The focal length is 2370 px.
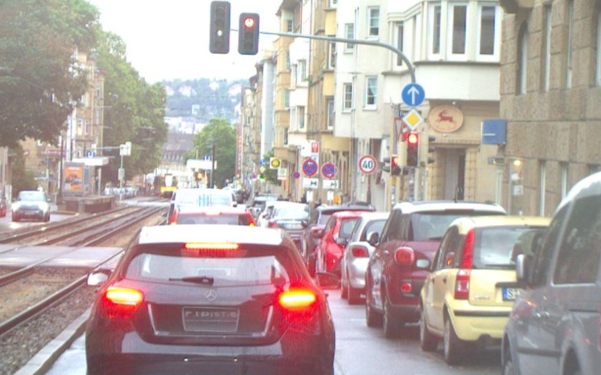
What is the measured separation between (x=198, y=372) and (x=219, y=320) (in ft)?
1.22

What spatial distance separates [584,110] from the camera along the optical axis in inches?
1791

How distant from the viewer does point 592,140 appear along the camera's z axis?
44649 mm

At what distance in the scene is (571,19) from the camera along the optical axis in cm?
4899

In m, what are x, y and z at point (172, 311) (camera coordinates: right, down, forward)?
(-0.87, 0.83, 15.95)

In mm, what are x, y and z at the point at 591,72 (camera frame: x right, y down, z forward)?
(5622, -2211, 46129)

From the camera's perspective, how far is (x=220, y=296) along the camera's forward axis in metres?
16.0

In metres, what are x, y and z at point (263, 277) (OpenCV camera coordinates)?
(-0.25, 0.60, 16.01)

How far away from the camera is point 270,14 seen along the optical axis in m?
58.3

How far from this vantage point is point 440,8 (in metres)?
78.9

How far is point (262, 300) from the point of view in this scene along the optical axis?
16.0m

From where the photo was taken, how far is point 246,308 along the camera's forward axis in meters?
16.0

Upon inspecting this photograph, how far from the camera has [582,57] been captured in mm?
46175

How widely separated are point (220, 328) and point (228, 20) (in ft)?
140
